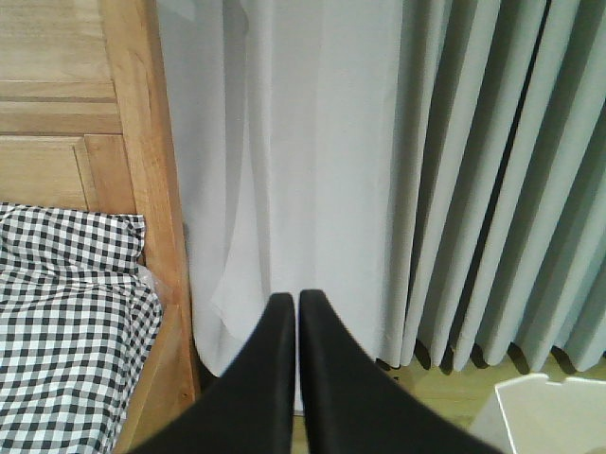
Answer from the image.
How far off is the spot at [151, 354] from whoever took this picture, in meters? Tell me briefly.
0.774 m.

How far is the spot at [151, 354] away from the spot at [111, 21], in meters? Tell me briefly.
About 0.518 m apart.

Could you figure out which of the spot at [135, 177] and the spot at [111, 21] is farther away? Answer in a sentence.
The spot at [135, 177] is further.

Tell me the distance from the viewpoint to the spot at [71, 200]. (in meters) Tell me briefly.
Depth: 0.812 m.

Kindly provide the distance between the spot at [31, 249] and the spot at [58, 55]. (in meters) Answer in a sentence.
I get 0.309 m.

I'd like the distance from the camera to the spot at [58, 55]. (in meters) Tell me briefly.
About 0.694 m.

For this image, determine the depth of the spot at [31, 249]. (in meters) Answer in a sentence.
It's 0.760 m away.

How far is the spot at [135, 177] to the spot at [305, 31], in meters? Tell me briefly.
Somewhere around 0.362 m.

